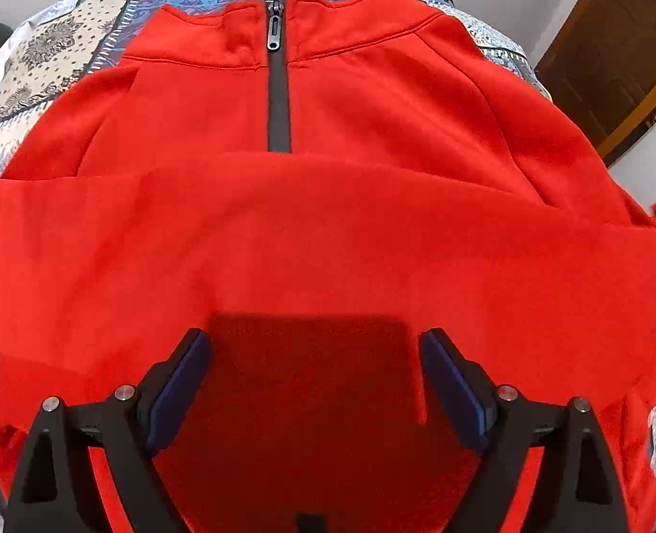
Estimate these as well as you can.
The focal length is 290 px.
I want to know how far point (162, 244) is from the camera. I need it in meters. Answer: 0.121 m
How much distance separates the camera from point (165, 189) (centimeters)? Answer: 12.5 cm
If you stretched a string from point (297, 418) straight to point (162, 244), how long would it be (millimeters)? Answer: 97 mm
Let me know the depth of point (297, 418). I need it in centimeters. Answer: 10.4 cm
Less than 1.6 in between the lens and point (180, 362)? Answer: No
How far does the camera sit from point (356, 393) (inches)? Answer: 4.2 in
